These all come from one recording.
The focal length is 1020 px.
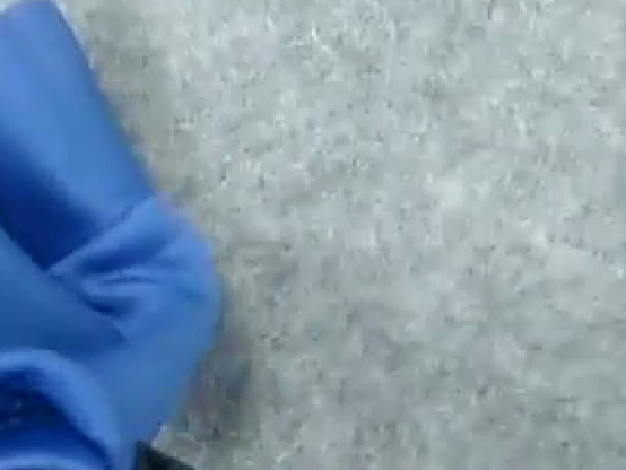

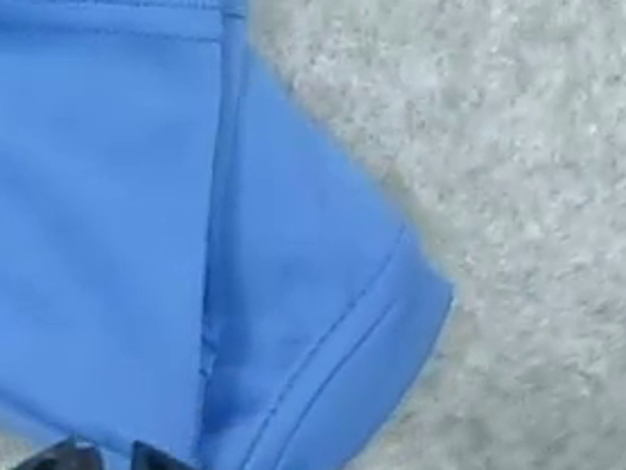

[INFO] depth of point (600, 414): 26.4 centimeters.
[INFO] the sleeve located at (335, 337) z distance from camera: 22.6 centimeters.
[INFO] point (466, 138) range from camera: 24.6 centimeters.
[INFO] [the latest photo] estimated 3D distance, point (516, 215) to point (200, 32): 8.9 centimeters.
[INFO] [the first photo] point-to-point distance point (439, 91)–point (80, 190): 6.5 centimeters.
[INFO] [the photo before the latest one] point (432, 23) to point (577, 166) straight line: 3.5 centimeters.
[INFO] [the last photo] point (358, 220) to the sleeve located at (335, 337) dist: 2.6 centimeters.
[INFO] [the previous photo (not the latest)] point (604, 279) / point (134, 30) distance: 9.0 centimeters.
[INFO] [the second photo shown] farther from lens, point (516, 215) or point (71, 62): Point (516, 215).
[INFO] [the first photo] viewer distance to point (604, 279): 18.4 centimeters.
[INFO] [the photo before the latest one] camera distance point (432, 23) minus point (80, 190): 2.9 centimeters.
